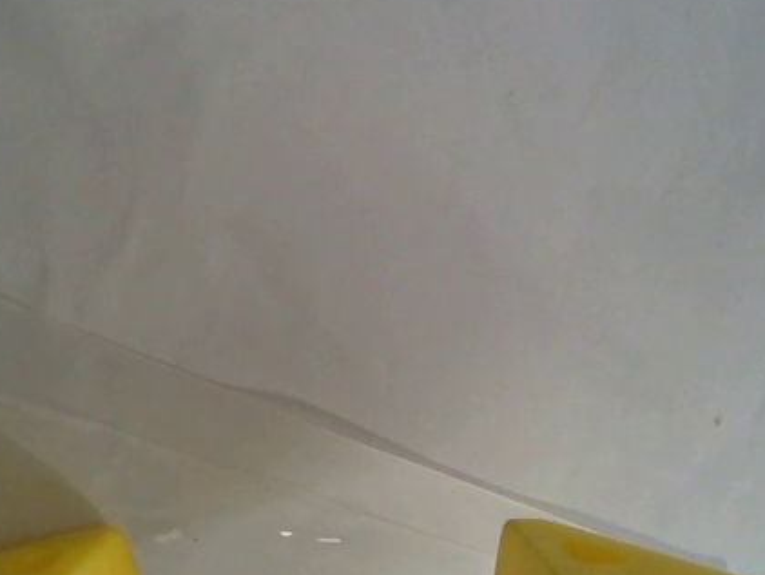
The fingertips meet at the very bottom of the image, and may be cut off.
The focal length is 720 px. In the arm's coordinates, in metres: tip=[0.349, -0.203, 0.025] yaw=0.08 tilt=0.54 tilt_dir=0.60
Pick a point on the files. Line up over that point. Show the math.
Files: pixel (238, 483)
Where the gripper would land: (289, 540)
Offset right in the image ≈ -0.007 m
Offset up in the image ≈ 0.011 m
Image right, in the arm's axes = (cos(yaw), sin(yaw)) = (cos(0.08), sin(0.08)) = (0.997, 0.080)
Image up, in the arm's axes = (-sin(yaw), cos(yaw)) = (-0.080, 0.997)
Move = offset right * image right + offset up * image up = -0.007 * (0.997, 0.080) + 0.011 * (-0.080, 0.997) = (-0.008, 0.010) m
Goal = tip + move = (0.349, -0.203) + (-0.008, 0.010) = (0.341, -0.193) m
Distance to move = sqrt((-0.008)^2 + 0.010^2) = 0.013 m
Already lined up (within 0.02 m)? 0.013 < 0.02, so yes
